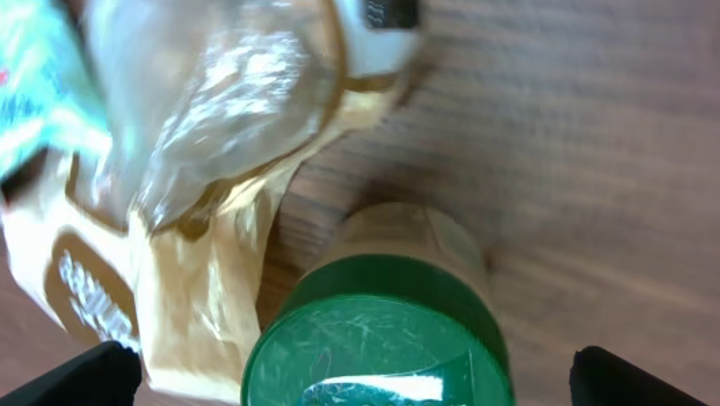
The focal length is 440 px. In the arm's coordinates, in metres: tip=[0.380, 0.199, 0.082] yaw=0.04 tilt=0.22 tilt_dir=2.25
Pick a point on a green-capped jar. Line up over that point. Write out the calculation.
Green-capped jar: at (380, 375)
Where the gripper would land: (362, 364)
Gap right in the image ≈ 0.004 m
Gap up in the image ≈ -0.002 m
Image right, in the arm's axes = (cos(yaw), sin(yaw)) = (cos(0.04), sin(0.04)) = (0.999, 0.040)
Image up, in the arm's axes = (-sin(yaw), cos(yaw)) = (-0.040, 0.999)
Move = gap right × image right + gap up × image up = 0.004 × (0.999, 0.040) + (-0.002) × (-0.040, 0.999) = (0.004, -0.002) m
Target = tip + move = (0.380, 0.199) + (0.004, -0.002) = (0.384, 0.197) m
Distance to move = √(0.004² + (-0.002)²) = 0.004 m
Lined up before moving (within 0.02 m)? 0.004 < 0.02, so yes
